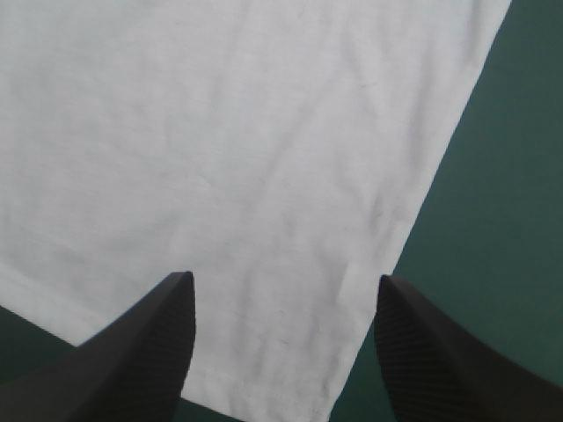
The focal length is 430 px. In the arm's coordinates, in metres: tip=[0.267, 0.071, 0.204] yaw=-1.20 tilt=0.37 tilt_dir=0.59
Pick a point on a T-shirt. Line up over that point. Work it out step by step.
T-shirt: at (247, 144)
Where the gripper would land: (300, 248)
Error right in the picture ~ -0.031 m
Error up in the picture ~ 0.057 m
Picture right, in the arm's axes = (cos(yaw), sin(yaw)) = (cos(-1.20), sin(-1.20)) = (0.362, -0.932)
Picture up, in the arm's axes = (-sin(yaw), cos(yaw)) = (0.932, 0.362)
Move = error right * picture right + error up * picture up = -0.031 * (0.362, -0.932) + 0.057 * (0.932, 0.362) = (0.042, 0.050) m
Goal = tip + move = (0.267, 0.071) + (0.042, 0.050) = (0.309, 0.121) m
Length of the move = sqrt(0.042**2 + 0.050**2) = 0.065 m
Already lined up (within 0.02 m)? 0.065 >= 0.02, so no
